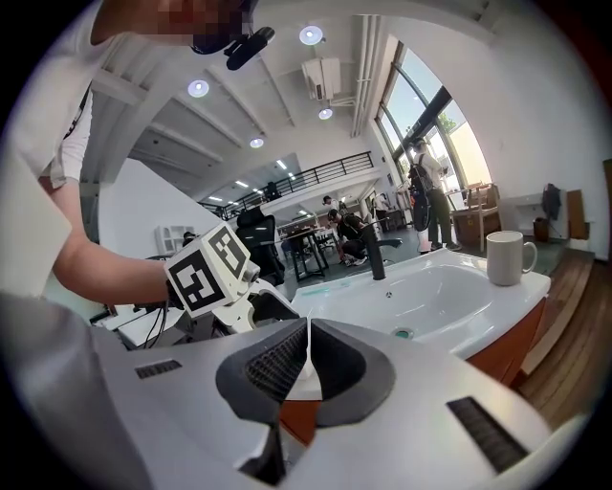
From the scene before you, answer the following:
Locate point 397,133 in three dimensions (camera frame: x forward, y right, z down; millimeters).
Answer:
(3513, 2806, -3654)

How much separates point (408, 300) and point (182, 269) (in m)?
0.512

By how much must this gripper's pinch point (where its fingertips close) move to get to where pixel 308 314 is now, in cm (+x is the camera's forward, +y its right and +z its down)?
(31.6, 0.1, 15.8)

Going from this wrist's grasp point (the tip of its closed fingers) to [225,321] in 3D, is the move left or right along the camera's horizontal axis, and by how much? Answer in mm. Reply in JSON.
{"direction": "left", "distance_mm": 84}

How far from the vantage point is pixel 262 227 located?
1489 mm

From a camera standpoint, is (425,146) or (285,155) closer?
(425,146)

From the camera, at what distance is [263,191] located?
677.6 cm

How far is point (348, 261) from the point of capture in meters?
2.623

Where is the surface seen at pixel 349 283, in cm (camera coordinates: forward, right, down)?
(48.9, 13.8, 13.1)

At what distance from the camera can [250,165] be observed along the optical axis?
611.9 centimetres

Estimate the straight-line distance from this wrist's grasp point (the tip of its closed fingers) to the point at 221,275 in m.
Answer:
0.084

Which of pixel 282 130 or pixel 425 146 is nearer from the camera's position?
pixel 425 146

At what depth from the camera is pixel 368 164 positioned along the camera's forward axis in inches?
225.69

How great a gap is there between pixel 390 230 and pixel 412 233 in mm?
1964

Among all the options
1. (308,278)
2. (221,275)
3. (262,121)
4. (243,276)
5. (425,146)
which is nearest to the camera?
(221,275)

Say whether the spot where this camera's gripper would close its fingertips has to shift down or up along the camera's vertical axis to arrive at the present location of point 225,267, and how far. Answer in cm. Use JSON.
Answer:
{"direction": "up", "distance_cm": 3.1}

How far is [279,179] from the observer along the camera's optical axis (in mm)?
6866

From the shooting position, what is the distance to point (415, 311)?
34.3 centimetres

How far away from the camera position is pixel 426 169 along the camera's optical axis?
4.658ft

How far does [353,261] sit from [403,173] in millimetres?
4237

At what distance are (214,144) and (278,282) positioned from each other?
24.511ft

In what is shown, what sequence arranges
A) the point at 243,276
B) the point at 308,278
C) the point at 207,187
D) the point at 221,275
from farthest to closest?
the point at 207,187
the point at 308,278
the point at 243,276
the point at 221,275

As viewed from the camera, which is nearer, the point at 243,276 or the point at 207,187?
the point at 243,276

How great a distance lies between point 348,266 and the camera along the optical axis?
2.525 metres

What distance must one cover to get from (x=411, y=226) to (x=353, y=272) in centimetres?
414.8

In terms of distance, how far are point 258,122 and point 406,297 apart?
7223 mm

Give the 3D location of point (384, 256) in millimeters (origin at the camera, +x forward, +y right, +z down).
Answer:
(2380, 1317, 168)
